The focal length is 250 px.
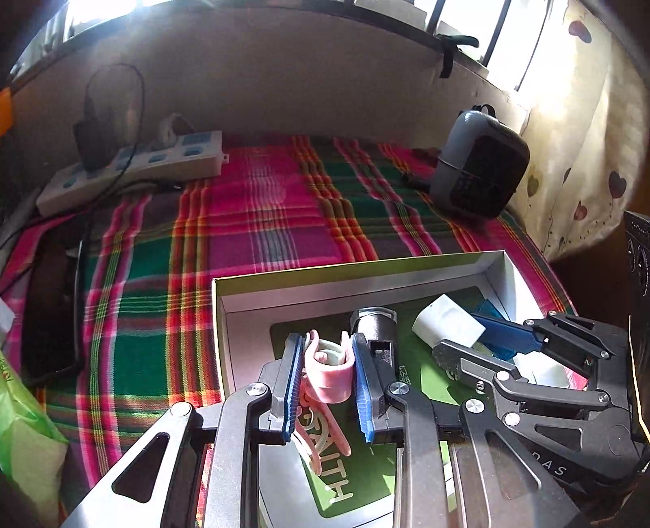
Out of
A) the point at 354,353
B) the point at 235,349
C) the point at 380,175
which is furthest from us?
the point at 380,175

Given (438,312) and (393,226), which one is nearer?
(438,312)

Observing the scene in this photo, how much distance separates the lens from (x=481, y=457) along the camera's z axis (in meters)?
0.043

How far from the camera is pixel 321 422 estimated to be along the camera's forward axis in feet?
0.337

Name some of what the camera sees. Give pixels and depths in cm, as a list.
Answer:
- box (365, 267): 14.6 cm
- pink clip (325, 375): 9.5 cm

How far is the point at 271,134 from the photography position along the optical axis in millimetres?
303

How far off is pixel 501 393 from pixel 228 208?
229 mm

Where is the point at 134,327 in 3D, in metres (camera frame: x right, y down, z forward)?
(-0.118, 0.031, 0.121)

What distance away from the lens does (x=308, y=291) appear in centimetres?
14.7

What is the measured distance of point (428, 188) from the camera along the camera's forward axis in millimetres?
293

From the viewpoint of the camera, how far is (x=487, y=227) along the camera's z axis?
28.5 centimetres

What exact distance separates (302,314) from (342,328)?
0.086 ft

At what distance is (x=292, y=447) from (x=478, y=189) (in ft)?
0.976

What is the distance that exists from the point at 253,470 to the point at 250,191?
22.0 centimetres

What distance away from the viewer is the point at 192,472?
4.8 cm

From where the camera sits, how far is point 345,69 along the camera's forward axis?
0.254 meters

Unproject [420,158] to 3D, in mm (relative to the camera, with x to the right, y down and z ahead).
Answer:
(162, -197, 364)

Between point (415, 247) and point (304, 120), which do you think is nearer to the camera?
point (415, 247)
